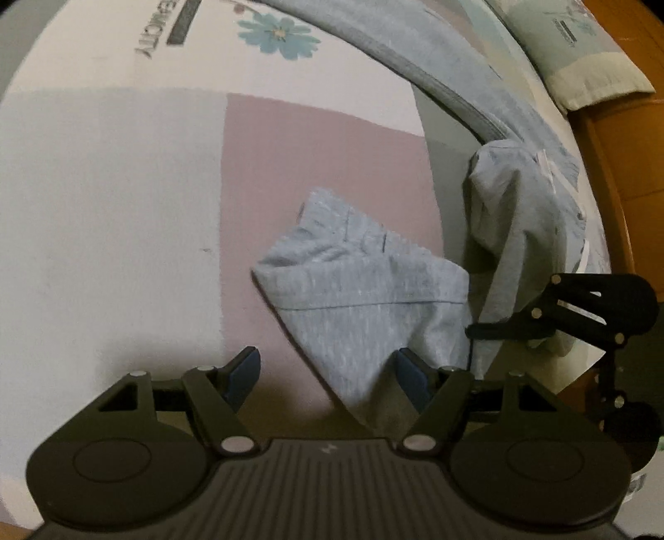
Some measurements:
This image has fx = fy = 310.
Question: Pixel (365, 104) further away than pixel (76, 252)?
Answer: yes

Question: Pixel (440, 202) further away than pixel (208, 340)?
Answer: yes

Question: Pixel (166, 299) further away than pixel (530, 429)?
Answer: yes

